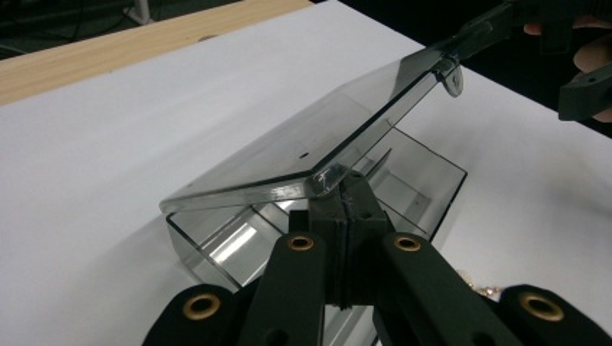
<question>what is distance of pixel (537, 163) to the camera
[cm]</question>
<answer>34.9cm</answer>
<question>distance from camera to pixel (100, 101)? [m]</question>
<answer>0.273m</answer>
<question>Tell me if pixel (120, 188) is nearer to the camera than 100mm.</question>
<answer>No</answer>
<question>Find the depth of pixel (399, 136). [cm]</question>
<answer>26.2cm</answer>
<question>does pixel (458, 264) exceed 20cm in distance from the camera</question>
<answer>Yes</answer>
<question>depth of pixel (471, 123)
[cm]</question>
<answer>37.3cm</answer>
